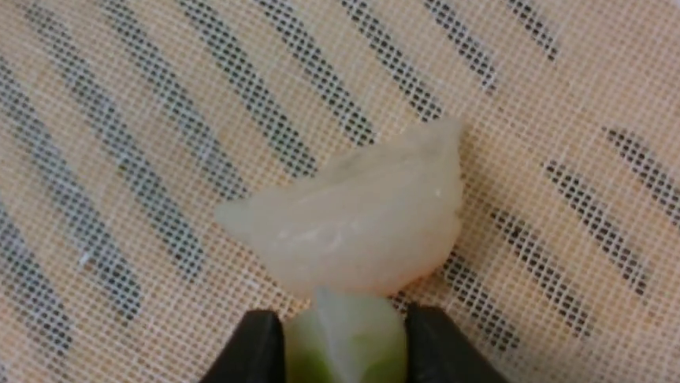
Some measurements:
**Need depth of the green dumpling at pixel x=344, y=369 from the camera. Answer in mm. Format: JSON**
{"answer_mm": 100}

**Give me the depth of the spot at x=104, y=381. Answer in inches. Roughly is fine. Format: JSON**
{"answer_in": 5}

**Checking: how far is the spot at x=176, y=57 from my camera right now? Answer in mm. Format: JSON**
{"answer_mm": 132}

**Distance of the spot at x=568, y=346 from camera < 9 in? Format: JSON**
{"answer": true}

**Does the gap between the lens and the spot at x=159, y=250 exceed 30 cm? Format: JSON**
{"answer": false}

